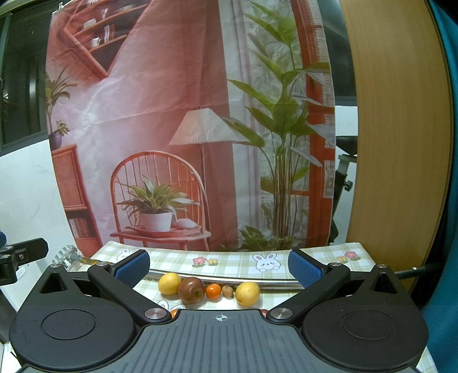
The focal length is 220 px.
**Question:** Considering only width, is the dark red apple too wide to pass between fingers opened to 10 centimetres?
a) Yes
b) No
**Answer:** b)

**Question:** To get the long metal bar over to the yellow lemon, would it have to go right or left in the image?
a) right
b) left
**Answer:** b)

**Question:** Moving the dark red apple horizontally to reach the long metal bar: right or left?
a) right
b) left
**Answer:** a)

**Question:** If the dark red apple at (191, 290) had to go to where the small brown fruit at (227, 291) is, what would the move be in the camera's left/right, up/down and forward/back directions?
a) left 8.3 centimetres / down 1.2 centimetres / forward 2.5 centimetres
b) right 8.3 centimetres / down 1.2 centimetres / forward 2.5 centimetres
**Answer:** b)

